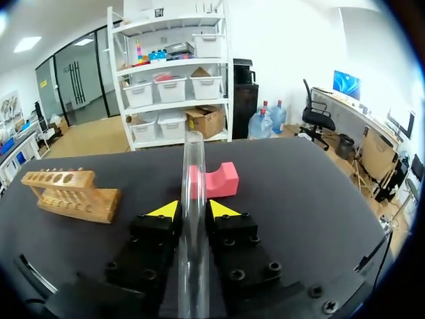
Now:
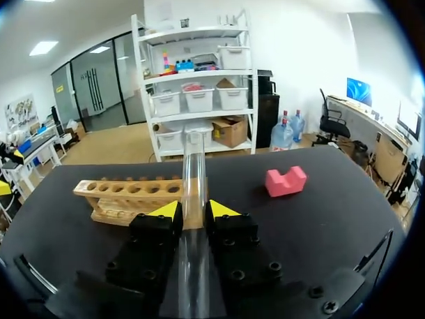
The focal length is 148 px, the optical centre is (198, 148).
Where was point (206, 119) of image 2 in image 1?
[179, 110]
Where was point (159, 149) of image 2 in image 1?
[134, 140]
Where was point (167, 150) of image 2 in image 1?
[141, 142]
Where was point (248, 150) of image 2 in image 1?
[224, 141]
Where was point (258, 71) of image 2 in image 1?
[236, 60]
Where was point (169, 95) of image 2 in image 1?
[141, 86]
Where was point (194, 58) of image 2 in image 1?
[168, 48]
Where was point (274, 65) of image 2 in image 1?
[254, 55]
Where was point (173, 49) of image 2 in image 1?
[150, 40]
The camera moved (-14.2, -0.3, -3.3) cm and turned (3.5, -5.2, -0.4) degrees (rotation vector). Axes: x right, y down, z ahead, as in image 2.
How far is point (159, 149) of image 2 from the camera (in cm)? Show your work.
Same point in image 1: (134, 140)
Lens distortion: too large to triangulate
Depth by eye ~ 170.8 cm
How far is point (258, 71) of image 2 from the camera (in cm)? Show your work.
Same point in image 1: (236, 60)
Lens distortion: too large to triangulate
Depth by eye ~ 158.2 cm
